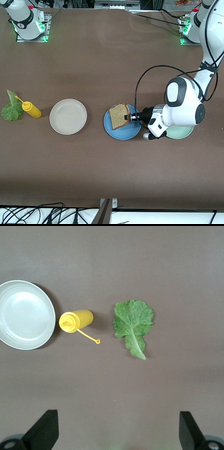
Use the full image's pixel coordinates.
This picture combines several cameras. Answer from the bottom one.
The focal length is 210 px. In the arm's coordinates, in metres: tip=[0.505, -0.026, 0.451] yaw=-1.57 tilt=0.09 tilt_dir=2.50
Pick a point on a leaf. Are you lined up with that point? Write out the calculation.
Leaf: at (133, 322)
Spot straight below the gripper: (137, 333)
Gap right in the picture ≈ -0.010 m
Gap up in the picture ≈ 0.034 m
Picture right, in the arm's axes = (cos(yaw), sin(yaw)) = (cos(-1.57), sin(-1.57)) = (0.001, -1.000)
Picture up, in the arm's axes = (-sin(yaw), cos(yaw)) = (1.000, 0.001)
Move = gap right * picture right + gap up * picture up = -0.010 * (0.001, -1.000) + 0.034 * (1.000, 0.001) = (0.034, 0.010) m
Target = tip + move = (0.505, -0.026) + (0.034, 0.010) = (0.539, -0.016) m
Distance to move = sqrt(0.034^2 + 0.010^2) = 0.035 m
Lined up (within 0.02 m)? 0.035 >= 0.02, so no
